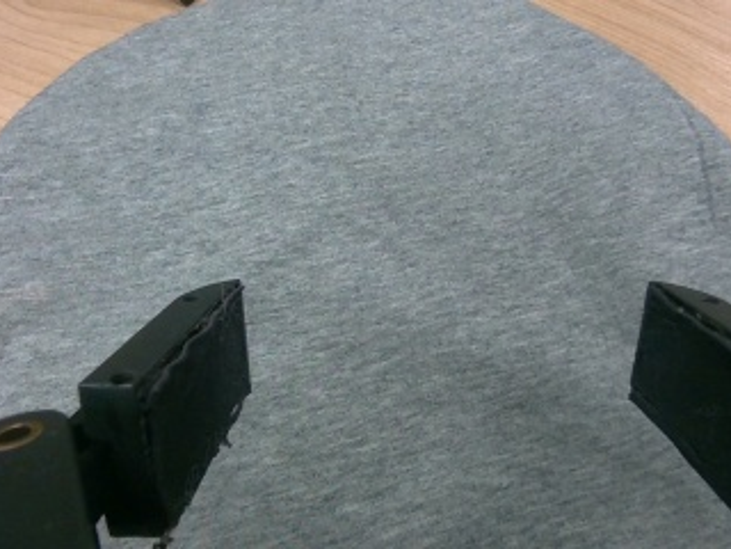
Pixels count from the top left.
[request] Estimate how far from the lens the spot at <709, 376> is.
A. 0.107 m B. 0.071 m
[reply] B
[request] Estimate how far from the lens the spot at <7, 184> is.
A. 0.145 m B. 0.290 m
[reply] A
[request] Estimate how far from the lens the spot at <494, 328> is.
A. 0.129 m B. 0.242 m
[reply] A
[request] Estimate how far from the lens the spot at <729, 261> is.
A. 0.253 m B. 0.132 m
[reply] B
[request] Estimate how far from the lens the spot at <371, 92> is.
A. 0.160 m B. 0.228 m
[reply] A
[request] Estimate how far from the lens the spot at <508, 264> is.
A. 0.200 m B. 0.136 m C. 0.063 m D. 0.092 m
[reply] B
